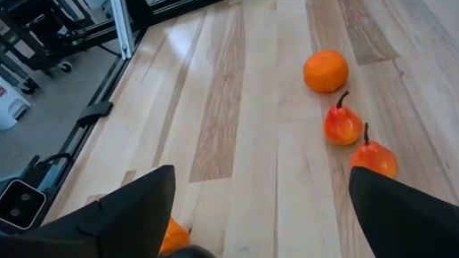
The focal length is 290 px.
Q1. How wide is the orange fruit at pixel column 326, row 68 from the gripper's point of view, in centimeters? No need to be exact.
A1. About 4cm across.

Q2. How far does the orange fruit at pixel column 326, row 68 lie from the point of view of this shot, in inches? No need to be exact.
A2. I'd say 11in.

